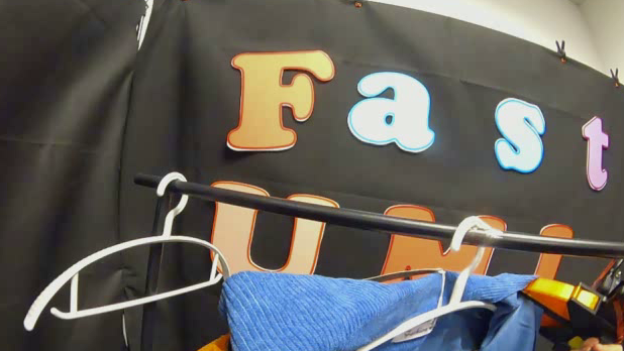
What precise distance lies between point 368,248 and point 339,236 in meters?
0.08

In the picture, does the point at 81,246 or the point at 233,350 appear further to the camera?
the point at 81,246

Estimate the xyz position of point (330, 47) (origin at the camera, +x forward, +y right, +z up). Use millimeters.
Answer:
(841, 65, 403)

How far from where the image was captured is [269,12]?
0.86m

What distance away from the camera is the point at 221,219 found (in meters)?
0.78

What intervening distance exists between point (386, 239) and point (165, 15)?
1003 mm

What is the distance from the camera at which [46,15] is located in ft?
1.39

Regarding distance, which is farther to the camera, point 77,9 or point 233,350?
point 77,9

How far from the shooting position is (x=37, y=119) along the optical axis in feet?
1.56

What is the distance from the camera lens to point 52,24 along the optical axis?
44.8cm

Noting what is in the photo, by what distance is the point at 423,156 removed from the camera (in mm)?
795

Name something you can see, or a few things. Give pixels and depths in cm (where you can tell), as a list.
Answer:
- rail (411, 226): 28.3 cm
- sweater (330, 316): 13.5 cm
- bare hanger (128, 277)

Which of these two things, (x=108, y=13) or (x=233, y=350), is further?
(x=108, y=13)

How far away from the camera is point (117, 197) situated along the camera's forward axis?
773 millimetres

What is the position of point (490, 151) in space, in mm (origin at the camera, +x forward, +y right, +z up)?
(780, 488, 73)

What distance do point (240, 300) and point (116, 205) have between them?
811 millimetres

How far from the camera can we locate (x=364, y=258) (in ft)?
2.44

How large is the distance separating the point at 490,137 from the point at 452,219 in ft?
0.90
